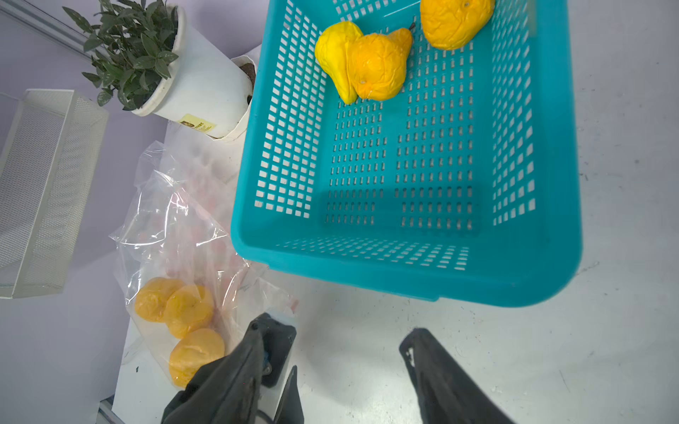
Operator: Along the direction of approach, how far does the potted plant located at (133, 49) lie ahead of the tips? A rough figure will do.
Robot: ~12 in
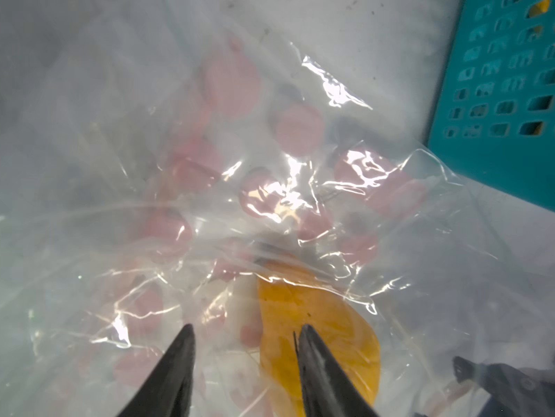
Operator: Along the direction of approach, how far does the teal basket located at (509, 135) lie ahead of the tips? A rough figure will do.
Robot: ~2 in
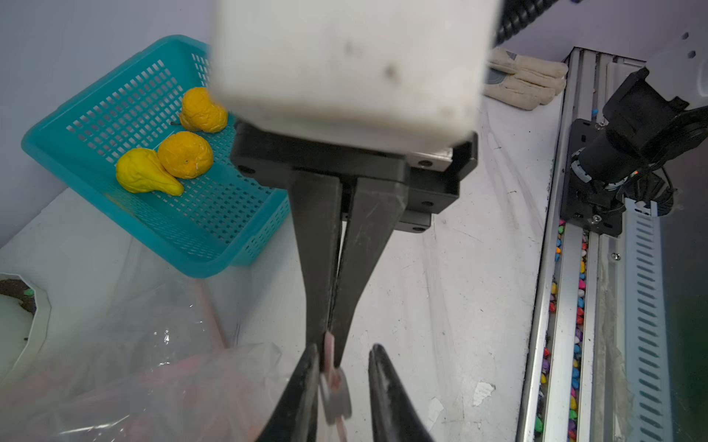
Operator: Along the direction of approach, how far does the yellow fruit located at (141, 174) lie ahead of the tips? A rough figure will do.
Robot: ~11 in
